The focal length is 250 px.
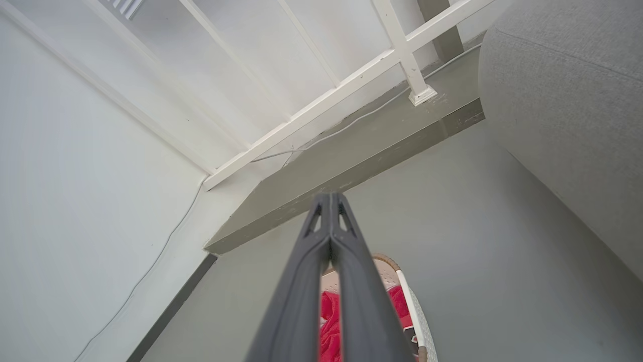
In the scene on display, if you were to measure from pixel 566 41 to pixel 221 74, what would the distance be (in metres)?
0.996

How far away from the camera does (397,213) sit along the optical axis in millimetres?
650

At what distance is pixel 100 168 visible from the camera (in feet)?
2.586

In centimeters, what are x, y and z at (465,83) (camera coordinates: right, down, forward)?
(42.2, -27.7, 70.4)

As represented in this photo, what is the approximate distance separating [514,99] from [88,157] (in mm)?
1112

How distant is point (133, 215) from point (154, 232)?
0.097m

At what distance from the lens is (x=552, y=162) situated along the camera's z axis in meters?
0.317

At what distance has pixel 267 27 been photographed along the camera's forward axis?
0.857 meters

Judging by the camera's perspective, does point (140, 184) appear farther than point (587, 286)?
Yes

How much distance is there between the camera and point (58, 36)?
2.224 ft

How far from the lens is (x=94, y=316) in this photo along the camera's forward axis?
2.718 ft

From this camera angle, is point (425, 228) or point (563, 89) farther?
point (425, 228)

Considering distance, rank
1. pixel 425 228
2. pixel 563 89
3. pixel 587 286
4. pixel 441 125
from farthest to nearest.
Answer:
pixel 441 125, pixel 425 228, pixel 587 286, pixel 563 89

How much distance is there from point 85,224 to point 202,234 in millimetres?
383

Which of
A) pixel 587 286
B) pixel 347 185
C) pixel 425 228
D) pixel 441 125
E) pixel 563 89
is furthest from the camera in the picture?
pixel 347 185

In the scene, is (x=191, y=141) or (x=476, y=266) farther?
(x=191, y=141)

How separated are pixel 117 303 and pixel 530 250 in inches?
49.28

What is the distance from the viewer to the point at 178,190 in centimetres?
94.1

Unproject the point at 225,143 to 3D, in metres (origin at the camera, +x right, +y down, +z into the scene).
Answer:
(-0.397, -0.151, 1.024)

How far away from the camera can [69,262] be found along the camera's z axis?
30.25 inches

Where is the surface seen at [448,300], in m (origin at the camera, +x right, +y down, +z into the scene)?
(0.238, 0.228, 0.452)

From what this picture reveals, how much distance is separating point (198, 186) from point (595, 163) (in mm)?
1077

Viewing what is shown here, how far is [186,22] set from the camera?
831mm
